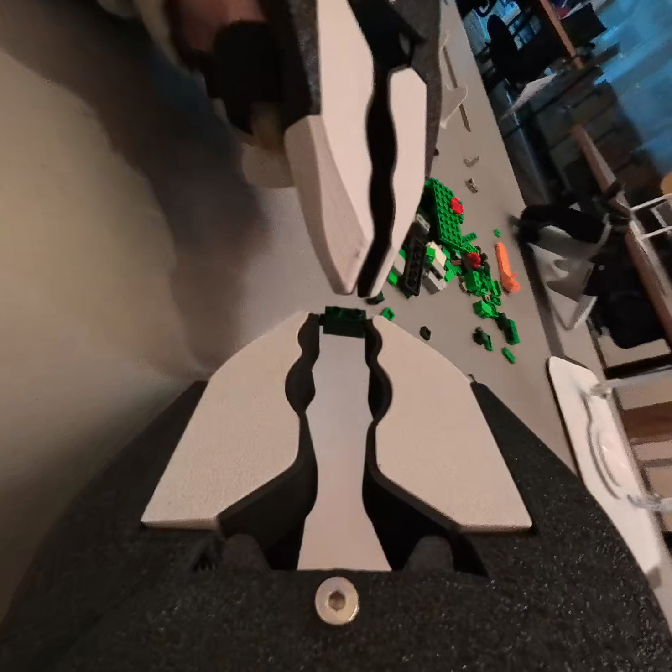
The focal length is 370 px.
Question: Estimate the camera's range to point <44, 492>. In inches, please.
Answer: 4.3 inches

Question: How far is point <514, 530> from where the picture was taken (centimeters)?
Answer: 6.1 centimeters

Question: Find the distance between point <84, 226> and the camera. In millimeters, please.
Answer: 145 millimeters

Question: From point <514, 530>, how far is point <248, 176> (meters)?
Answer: 0.148 meters

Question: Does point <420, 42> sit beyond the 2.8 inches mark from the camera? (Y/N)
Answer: Y

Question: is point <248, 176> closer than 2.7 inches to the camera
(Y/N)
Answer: N

